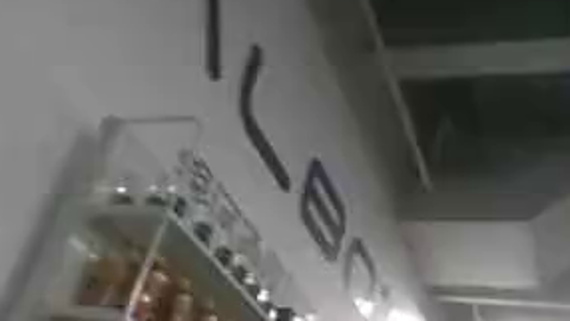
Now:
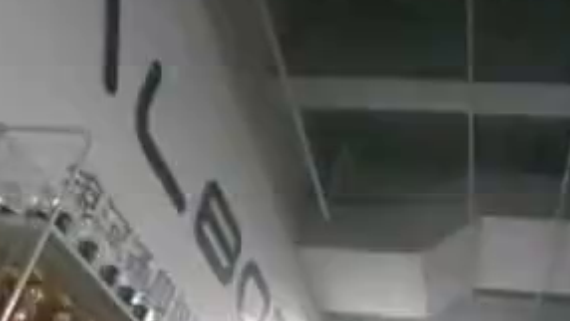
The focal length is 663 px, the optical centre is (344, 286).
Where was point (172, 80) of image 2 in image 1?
[272, 62]
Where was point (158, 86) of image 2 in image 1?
[259, 69]
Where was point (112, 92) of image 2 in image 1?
[216, 78]
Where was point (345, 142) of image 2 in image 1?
[446, 112]
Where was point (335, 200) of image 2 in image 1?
[438, 171]
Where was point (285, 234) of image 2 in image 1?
[389, 208]
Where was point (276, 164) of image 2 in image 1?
[377, 139]
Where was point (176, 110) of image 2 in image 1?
[277, 91]
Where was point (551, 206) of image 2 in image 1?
out of view
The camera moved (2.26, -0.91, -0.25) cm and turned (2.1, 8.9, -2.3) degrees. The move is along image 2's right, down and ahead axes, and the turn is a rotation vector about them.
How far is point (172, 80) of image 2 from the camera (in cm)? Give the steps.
In image 1: (272, 62)
Lens distortion: small
Without the rotation = (272, 62) rotated by (-2.1, -8.9, 2.3) degrees = (176, 78)
Parallax in x = 176 − 172 = 4 px, too small to triangulate
Depth ≈ 321.2 cm
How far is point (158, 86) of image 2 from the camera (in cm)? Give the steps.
In image 1: (259, 69)
Lens distortion: small
Without the rotation = (259, 69) rotated by (-2.1, -8.9, 2.3) degrees = (162, 84)
Parallax in x = 162 − 158 = 4 px, too small to triangulate
Depth ≈ 308.4 cm
